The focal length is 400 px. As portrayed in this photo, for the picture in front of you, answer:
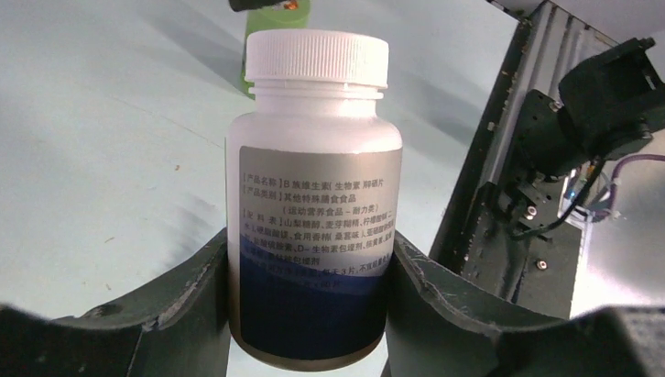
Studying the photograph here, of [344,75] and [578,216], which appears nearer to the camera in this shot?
[344,75]

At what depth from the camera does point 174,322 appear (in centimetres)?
7.4

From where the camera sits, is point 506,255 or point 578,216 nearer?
point 506,255

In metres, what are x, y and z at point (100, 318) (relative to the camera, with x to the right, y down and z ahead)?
(-0.040, 0.022, 0.066)

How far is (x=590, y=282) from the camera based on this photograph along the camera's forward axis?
1.382ft

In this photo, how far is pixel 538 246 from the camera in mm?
416

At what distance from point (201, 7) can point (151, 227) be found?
255 millimetres

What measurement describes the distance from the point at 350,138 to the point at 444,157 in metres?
0.358

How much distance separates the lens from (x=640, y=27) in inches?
23.81

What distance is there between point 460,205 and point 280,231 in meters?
0.357

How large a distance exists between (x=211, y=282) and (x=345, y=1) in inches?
18.62

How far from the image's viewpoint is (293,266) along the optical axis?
0.331ft

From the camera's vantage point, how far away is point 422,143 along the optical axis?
1.428 feet

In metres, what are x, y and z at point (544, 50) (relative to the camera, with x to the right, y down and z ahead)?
(0.301, -0.196, 0.568)

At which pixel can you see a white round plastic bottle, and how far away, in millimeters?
(317, 150), 96 millimeters

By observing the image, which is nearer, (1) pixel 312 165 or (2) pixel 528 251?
(1) pixel 312 165

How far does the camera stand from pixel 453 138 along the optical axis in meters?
0.451

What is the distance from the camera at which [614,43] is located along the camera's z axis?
2.058 ft
